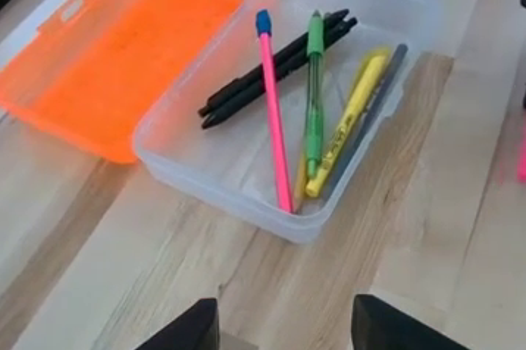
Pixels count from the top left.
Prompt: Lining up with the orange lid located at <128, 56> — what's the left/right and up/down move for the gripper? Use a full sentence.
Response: Along its own axes, the gripper should go toward the orange lid located at <128, 56> by 10.8 centimeters left and 6.2 centimeters up.

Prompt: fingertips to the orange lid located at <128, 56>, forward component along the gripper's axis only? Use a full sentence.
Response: The along-axis distance from the fingertips to the orange lid located at <128, 56> works out to 31.6 centimeters.

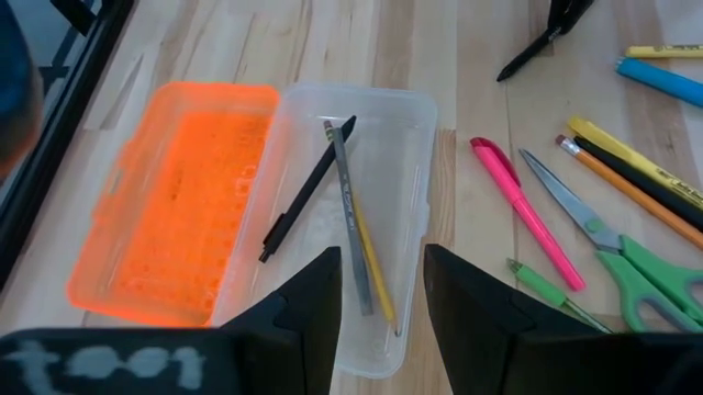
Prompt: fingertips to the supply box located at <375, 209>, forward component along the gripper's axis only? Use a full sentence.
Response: The along-axis distance from the fingertips to the supply box located at <375, 209> works out to 17.7 centimeters.

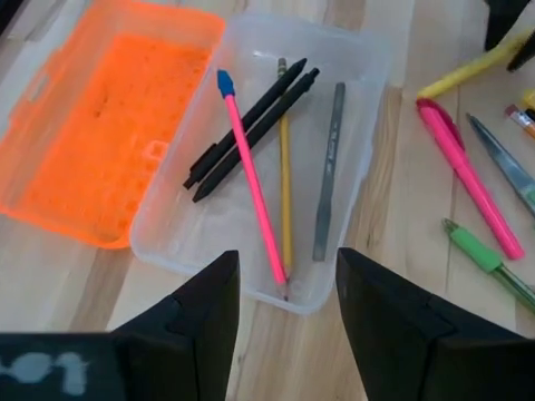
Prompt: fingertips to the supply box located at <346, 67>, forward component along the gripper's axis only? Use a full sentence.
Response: The along-axis distance from the fingertips to the supply box located at <346, 67> works out to 22.7 centimeters.

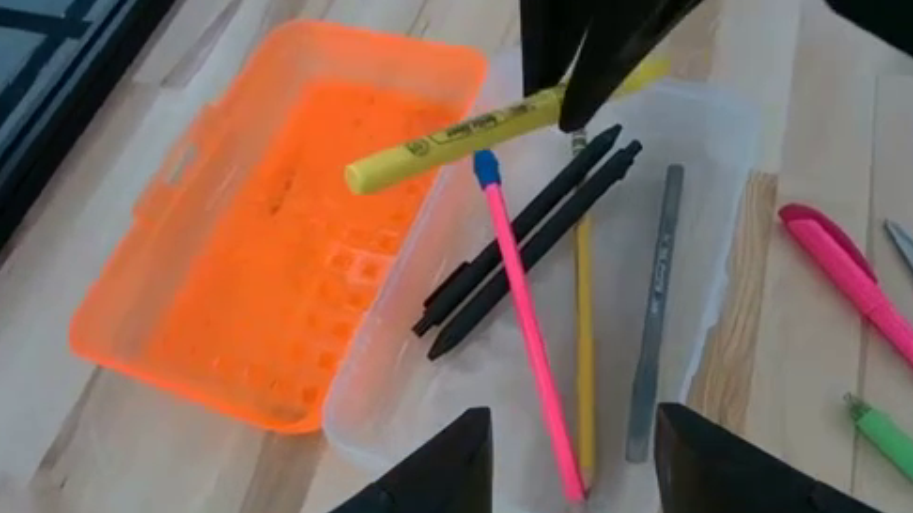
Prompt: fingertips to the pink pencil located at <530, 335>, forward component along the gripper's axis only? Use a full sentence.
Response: The along-axis distance from the fingertips to the pink pencil located at <530, 335> works out to 14.9 centimeters.

